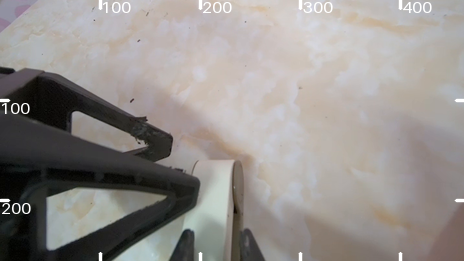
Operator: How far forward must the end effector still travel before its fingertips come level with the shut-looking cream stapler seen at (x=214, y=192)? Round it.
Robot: 2 cm
